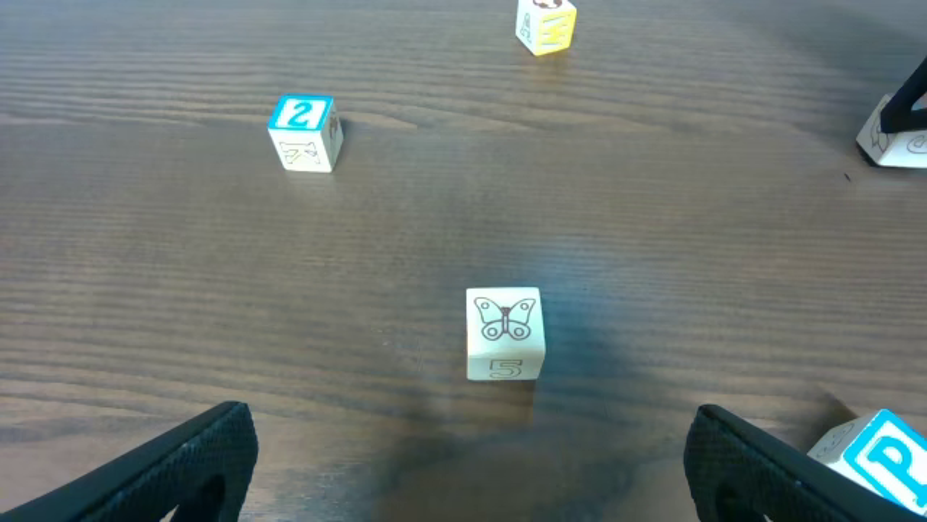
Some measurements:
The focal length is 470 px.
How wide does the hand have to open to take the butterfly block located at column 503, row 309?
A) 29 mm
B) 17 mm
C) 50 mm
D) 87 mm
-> A
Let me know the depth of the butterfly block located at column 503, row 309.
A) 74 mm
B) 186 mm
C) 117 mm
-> B
